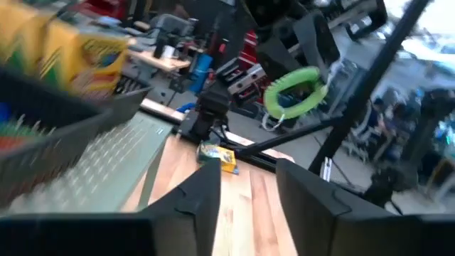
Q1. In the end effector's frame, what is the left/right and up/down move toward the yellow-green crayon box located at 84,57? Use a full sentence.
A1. It's 0.144 m to the left and 0.046 m up in the gripper's frame.

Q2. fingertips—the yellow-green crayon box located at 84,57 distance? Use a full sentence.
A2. The distance from the fingertips to the yellow-green crayon box located at 84,57 is 0.195 m.

